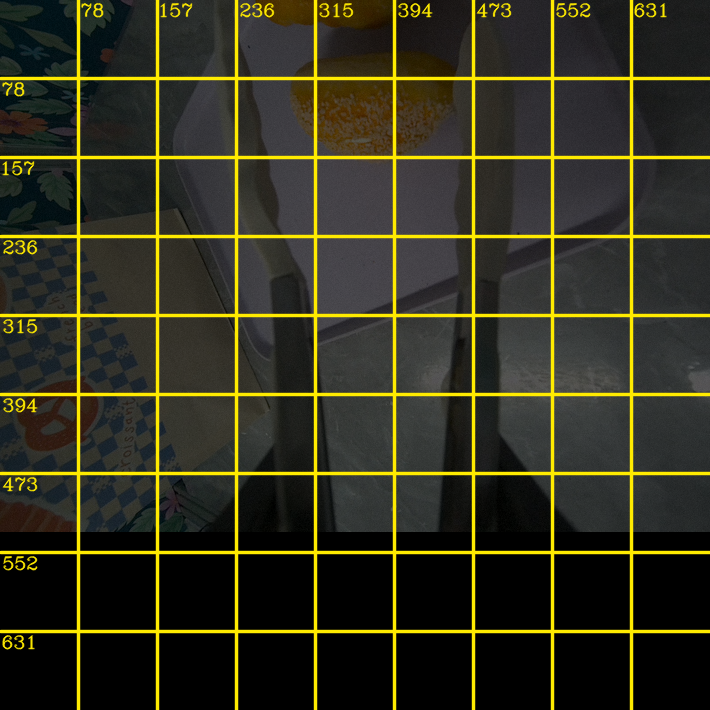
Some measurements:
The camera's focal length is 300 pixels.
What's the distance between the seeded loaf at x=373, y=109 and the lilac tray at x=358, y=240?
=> approx. 111 mm
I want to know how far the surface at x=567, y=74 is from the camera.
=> approx. 135 mm
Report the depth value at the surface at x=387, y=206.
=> approx. 219 mm
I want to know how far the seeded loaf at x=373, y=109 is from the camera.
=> approx. 145 mm
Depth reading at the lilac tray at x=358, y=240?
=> approx. 243 mm
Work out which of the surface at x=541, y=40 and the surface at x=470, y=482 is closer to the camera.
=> the surface at x=470, y=482
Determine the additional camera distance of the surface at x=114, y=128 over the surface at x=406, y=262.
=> approx. 281 mm
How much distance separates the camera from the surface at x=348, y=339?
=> approx. 282 mm
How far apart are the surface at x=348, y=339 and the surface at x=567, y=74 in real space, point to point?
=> approx. 239 mm
